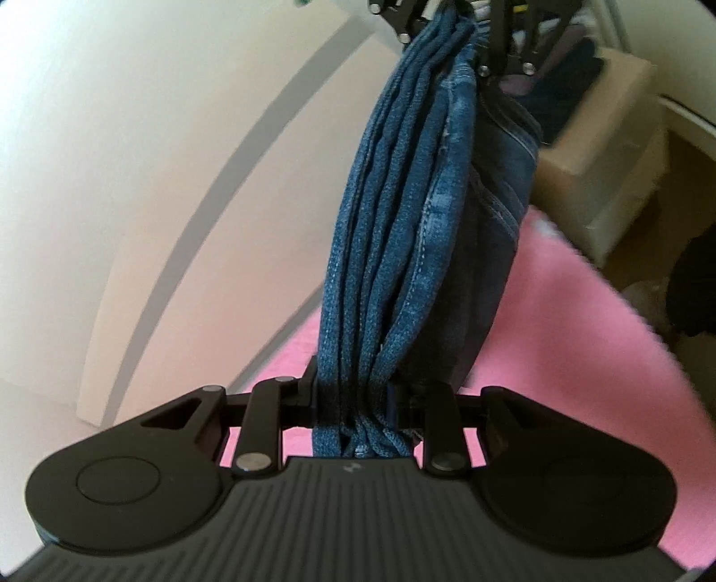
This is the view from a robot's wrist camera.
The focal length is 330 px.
straight-line distance the pink bed located at column 581, row 358 to the light nightstand located at column 617, row 148 (centimeters): 37.8
sensor-to-light nightstand located at column 617, row 148 distance (centimeters): 41.4
the spot at pixel column 517, row 25 distance to camera (centimeters): 8.6
sensor-to-pink bed located at column 581, row 358 distance (centimeters): 37.4
depth of the spot at pixel column 182, row 127 (centimeters): 46.9
camera range to the spot at pixel column 71, row 208 (centimeters): 48.6
depth at the spot at pixel column 574, row 397 (centimeters): 36.0
deeper of the spot at pixel column 129, row 328 and the spot at pixel column 632, row 360: spot at pixel column 129, row 328
